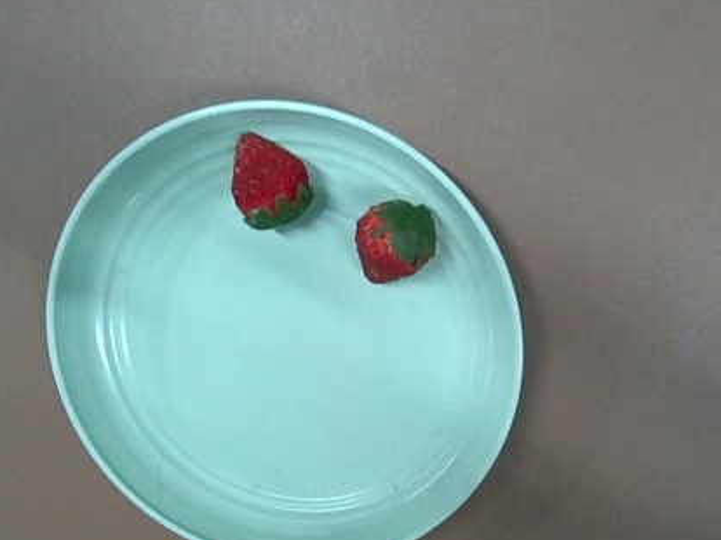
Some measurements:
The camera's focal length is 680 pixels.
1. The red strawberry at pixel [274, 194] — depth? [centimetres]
Approximately 25.5 centimetres.
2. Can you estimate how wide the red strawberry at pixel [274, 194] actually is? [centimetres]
Around 2.8 centimetres across.
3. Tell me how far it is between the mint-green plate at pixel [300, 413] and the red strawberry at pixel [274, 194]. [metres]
About 0.101 metres.
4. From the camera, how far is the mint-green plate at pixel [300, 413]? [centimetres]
About 30.5 centimetres.
